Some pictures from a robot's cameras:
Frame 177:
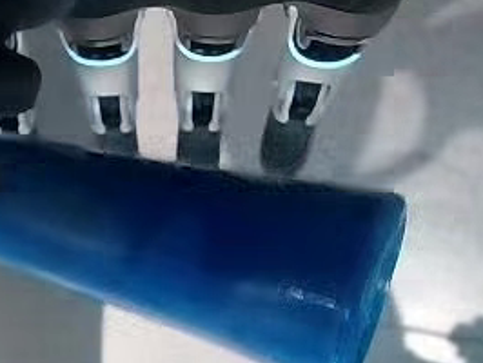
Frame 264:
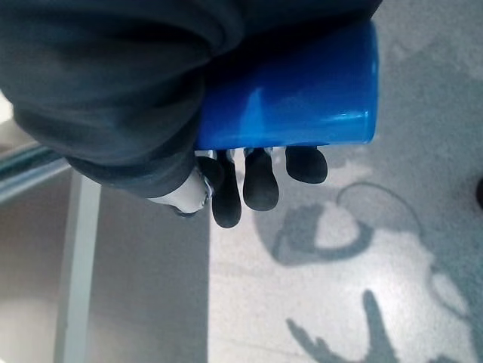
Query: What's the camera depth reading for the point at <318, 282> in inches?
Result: 12.5
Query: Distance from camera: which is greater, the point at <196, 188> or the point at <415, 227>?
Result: point at <415, 227>
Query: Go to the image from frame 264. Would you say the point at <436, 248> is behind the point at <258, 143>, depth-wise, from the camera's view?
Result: yes
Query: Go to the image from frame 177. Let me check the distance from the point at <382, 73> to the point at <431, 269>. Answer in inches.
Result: 5.2
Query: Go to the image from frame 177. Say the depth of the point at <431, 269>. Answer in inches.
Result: 15.9
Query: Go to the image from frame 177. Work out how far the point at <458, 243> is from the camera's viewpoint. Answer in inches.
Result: 15.9
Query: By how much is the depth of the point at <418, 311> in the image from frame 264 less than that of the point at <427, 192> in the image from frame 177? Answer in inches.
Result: 5.4
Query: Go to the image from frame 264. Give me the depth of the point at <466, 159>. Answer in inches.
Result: 10.6
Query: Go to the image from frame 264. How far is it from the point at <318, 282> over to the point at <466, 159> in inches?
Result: 8.7
